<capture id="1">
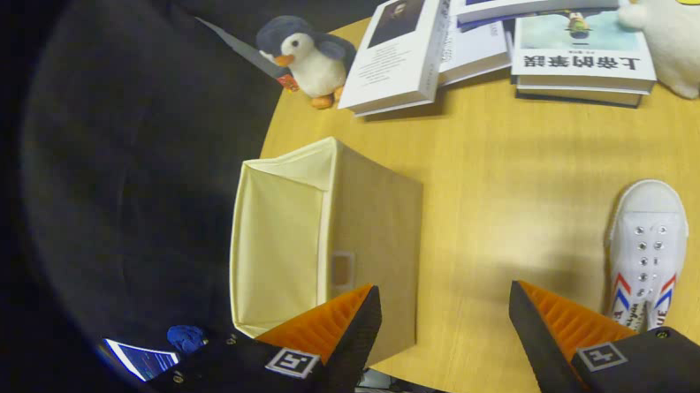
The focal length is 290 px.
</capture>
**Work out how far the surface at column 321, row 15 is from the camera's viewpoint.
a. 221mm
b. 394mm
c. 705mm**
c

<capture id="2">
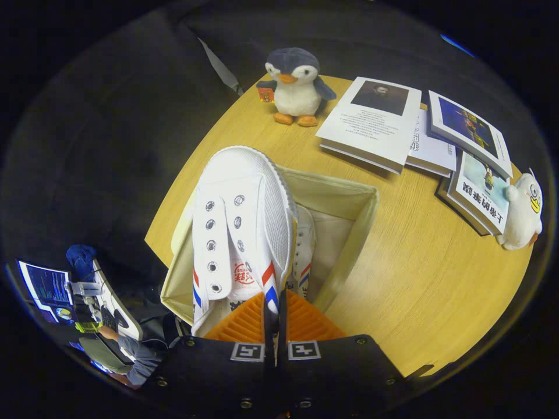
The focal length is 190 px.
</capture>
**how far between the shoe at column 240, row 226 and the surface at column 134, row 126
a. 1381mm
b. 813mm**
b

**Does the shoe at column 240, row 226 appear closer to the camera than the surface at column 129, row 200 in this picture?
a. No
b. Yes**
b

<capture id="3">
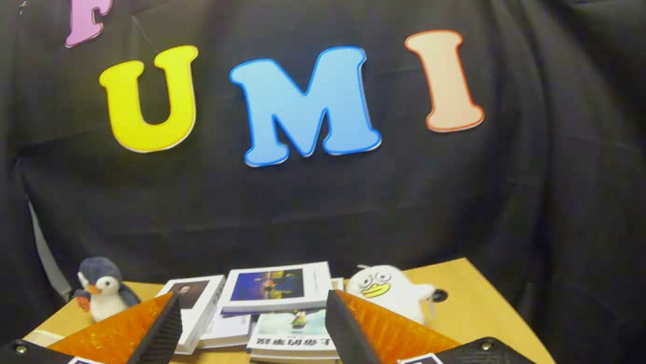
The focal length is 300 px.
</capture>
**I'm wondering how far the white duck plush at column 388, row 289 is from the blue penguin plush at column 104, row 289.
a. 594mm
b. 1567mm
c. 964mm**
a

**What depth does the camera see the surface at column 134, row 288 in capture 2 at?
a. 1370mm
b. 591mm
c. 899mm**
c

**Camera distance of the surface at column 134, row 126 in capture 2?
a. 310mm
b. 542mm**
b

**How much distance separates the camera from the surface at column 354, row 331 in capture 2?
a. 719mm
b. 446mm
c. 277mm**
c

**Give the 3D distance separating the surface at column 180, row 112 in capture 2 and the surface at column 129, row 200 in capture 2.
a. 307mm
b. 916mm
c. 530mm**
c

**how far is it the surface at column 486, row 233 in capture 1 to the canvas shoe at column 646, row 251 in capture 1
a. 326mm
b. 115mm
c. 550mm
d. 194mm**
d

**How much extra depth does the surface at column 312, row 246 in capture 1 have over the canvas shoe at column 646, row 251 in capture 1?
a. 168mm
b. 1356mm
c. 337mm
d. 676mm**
c

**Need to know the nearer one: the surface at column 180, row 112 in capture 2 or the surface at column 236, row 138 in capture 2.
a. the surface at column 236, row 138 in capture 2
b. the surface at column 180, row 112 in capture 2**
a

